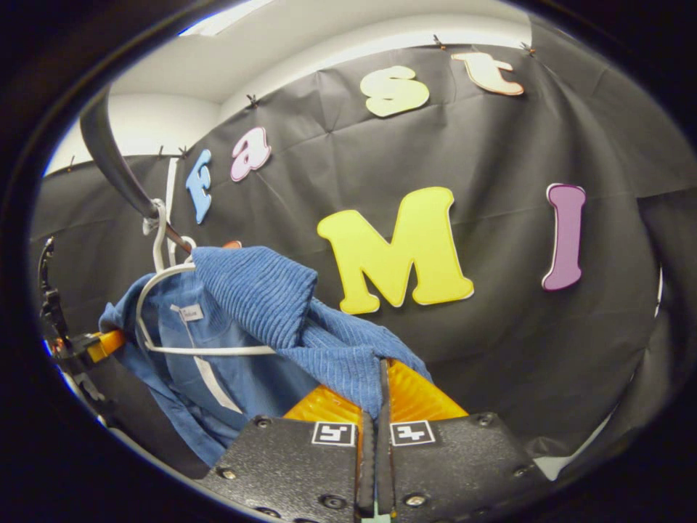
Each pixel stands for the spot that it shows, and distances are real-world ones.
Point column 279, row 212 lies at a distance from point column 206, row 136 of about 778 millimetres.
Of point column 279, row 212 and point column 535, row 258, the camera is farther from point column 279, row 212.
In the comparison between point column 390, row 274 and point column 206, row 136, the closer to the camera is point column 390, row 274.
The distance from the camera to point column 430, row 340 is 543 millimetres.
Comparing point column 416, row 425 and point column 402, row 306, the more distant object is point column 402, row 306.
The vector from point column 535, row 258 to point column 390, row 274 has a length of 371 millimetres.
